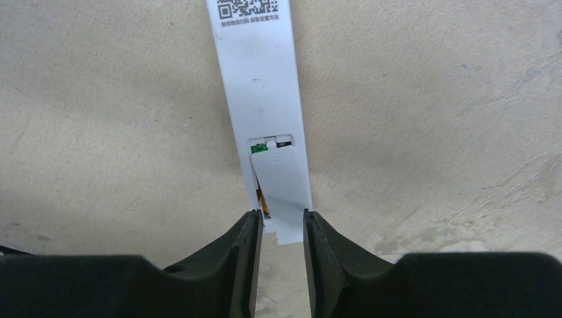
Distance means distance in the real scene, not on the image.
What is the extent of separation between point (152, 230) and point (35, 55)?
4.69 inches

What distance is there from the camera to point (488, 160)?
0.565ft

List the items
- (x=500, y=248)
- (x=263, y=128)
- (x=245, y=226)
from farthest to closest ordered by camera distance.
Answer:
(x=500, y=248) > (x=263, y=128) > (x=245, y=226)

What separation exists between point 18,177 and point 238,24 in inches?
6.80

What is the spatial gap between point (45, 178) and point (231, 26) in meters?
0.16

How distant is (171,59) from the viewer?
15.0 centimetres

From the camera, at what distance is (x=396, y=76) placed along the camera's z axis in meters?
0.15

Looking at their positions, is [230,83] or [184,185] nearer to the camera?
[230,83]

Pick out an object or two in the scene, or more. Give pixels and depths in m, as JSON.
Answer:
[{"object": "battery", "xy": [263, 199], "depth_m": 0.160}, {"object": "remote control", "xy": [260, 79], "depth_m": 0.133}, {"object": "flat white cover strip", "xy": [281, 182], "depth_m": 0.152}]

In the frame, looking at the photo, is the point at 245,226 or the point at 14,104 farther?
the point at 14,104

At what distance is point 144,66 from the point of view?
15.1 cm

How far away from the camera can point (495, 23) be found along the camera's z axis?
142mm

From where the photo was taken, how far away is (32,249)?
203 mm

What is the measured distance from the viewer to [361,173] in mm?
176

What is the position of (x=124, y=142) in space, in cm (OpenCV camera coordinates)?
(-9.6, -1.2, 16.9)

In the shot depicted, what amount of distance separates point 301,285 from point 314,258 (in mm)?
117

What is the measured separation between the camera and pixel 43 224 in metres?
0.19

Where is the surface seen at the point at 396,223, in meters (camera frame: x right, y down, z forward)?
(0.074, 0.040, 0.191)
